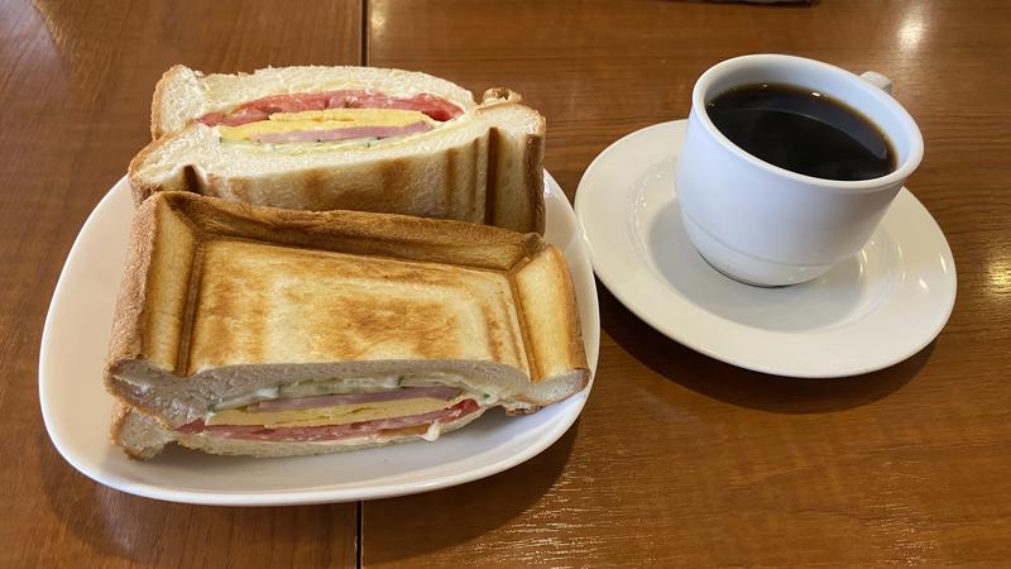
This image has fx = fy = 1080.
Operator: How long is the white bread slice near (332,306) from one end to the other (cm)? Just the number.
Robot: 14.9
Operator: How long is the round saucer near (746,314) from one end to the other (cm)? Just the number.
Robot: 14.3
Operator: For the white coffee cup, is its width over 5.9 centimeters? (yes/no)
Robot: yes
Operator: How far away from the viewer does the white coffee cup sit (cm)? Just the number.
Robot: 36.7
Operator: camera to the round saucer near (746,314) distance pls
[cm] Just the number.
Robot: 40.0
